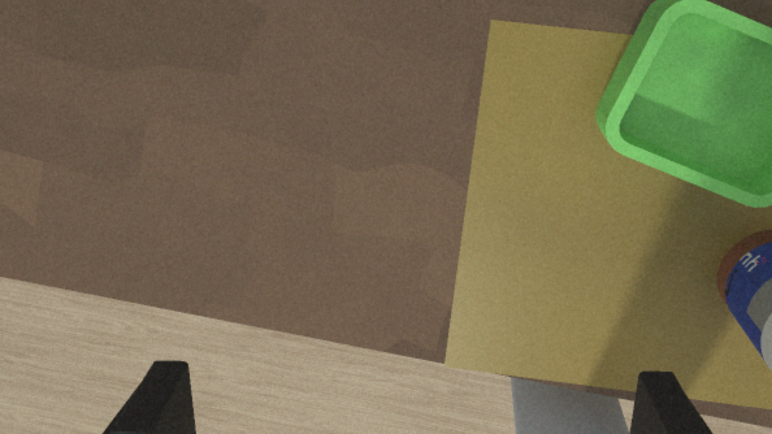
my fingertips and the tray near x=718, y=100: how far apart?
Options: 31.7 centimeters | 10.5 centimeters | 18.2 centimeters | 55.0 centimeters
31.7 centimeters
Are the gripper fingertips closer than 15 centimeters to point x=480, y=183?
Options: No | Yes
No
